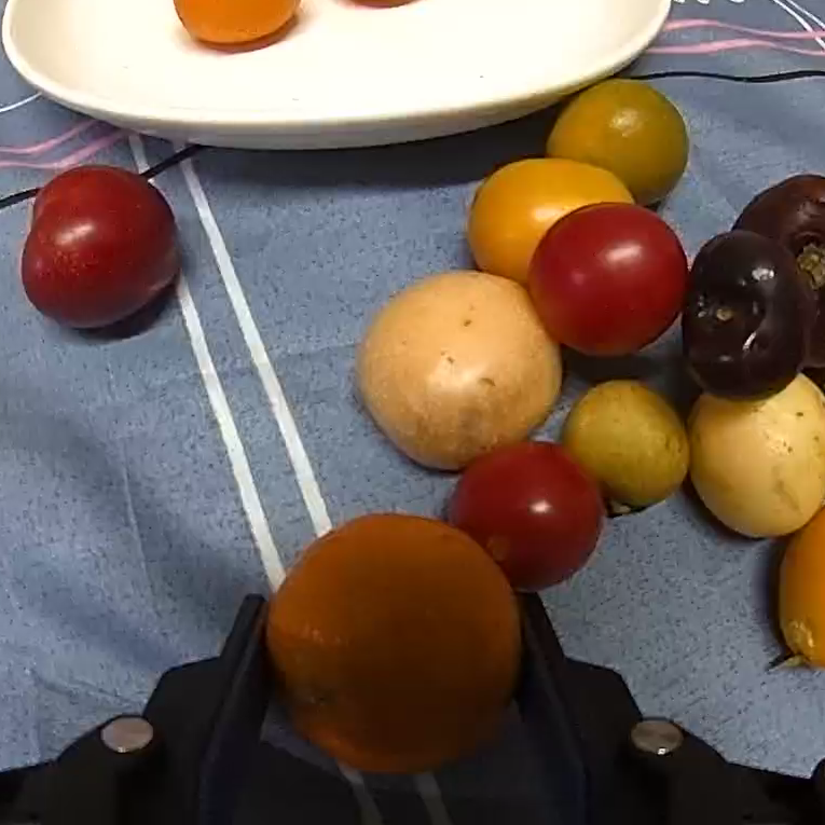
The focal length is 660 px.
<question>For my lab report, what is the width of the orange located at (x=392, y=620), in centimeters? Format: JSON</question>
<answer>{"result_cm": 4.1}</answer>
